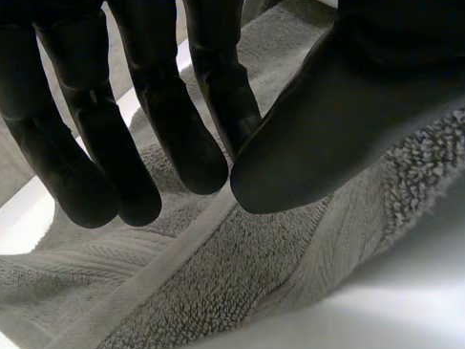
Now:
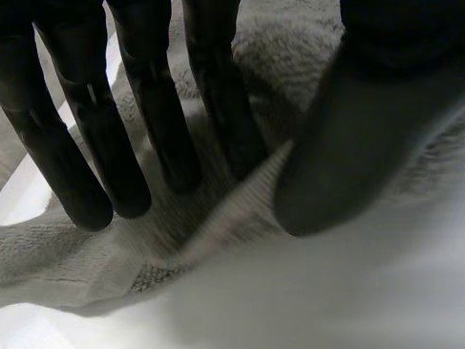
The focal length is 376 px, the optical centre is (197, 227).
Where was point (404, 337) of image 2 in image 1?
out of view
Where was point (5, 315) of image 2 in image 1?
out of view
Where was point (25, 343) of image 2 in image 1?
out of view
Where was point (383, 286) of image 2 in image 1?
out of view
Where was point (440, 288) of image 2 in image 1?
out of view
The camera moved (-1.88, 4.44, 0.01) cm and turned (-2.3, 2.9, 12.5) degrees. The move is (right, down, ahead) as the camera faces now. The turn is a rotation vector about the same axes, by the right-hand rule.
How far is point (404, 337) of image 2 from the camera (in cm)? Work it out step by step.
Match in image 1: out of view, so can't triangulate
Depth ~ 10.3 cm
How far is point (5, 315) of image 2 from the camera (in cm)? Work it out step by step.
Match in image 1: out of view, so can't triangulate
Depth ~ 29.1 cm
